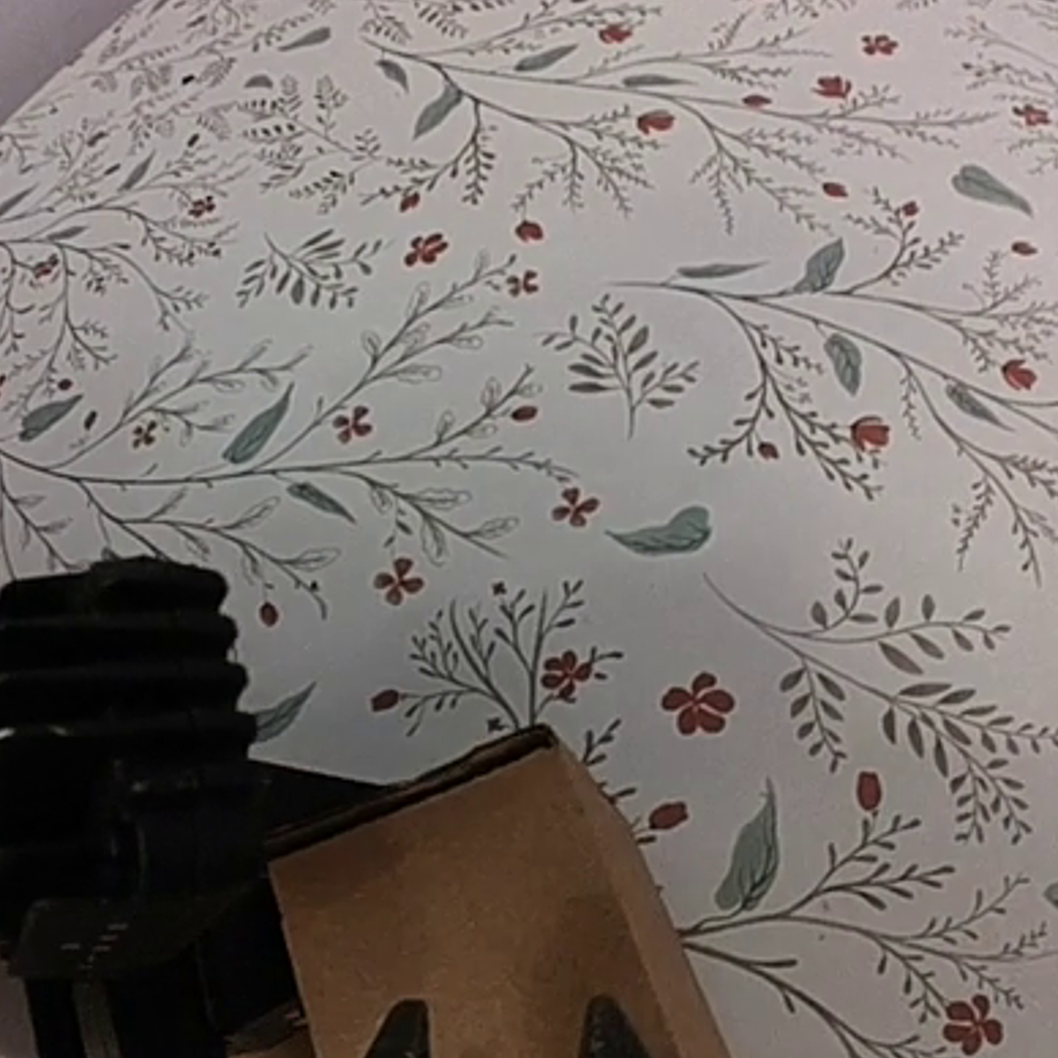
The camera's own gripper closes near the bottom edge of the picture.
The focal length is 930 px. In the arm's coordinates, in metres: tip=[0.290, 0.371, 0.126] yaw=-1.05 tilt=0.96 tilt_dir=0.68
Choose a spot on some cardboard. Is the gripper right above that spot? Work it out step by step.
Cardboard: pixel (489, 890)
Where the gripper would land: (538, 1034)
Gap right in the picture ≈ -0.006 m
Gap up in the picture ≈ 0.020 m
Picture right, in the arm's axes = (cos(yaw), sin(yaw)) = (cos(-1.05), sin(-1.05)) = (0.498, -0.867)
Picture up, in the arm's axes = (-sin(yaw), cos(yaw)) = (0.867, 0.498)
Move = gap right × picture right + gap up × picture up = -0.006 × (0.498, -0.867) + 0.020 × (0.867, 0.498) = (0.014, 0.015) m
Target = tip + move = (0.290, 0.371) + (0.014, 0.015) = (0.304, 0.386) m
Length of the move = √(0.014² + 0.015²) = 0.021 m
Lined up (within 0.02 m)? 0.021 ≥ 0.02, so no
